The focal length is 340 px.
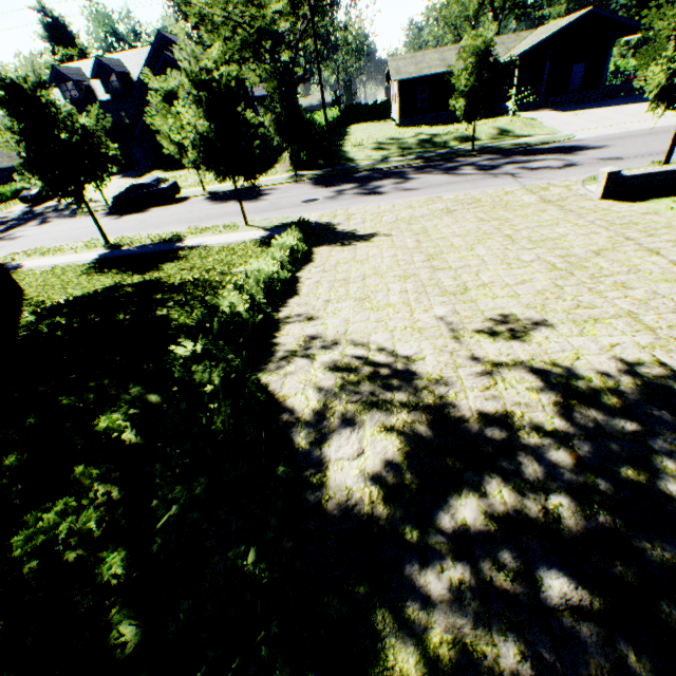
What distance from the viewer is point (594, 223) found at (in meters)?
9.23

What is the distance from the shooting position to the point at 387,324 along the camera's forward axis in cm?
577

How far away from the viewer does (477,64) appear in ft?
63.5

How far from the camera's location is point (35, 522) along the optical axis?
2.99 meters

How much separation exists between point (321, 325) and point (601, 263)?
18.9 feet

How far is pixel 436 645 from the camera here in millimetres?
2252

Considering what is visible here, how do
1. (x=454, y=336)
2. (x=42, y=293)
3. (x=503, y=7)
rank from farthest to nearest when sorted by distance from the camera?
(x=503, y=7)
(x=42, y=293)
(x=454, y=336)

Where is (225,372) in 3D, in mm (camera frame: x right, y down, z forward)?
(-1335, 407, 4012)

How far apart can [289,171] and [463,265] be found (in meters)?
23.8

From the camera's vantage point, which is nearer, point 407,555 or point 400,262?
point 407,555

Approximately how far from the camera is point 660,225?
27.3 feet

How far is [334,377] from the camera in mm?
4633

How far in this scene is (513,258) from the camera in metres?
7.73

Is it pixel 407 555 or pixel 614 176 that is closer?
pixel 407 555

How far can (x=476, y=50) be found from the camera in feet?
62.1

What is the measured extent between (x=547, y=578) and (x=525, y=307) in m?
4.18

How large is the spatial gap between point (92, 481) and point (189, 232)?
14646 mm

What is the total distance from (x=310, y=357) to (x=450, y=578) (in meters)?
3.30

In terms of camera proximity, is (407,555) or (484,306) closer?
(407,555)

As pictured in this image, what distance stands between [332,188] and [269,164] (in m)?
14.1

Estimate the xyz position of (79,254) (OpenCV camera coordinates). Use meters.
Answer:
(-11.92, -3.88, 15.60)

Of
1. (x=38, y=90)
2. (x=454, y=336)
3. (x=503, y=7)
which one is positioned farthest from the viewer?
(x=503, y=7)

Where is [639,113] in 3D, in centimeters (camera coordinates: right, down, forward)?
(2215, -1649, 2483)
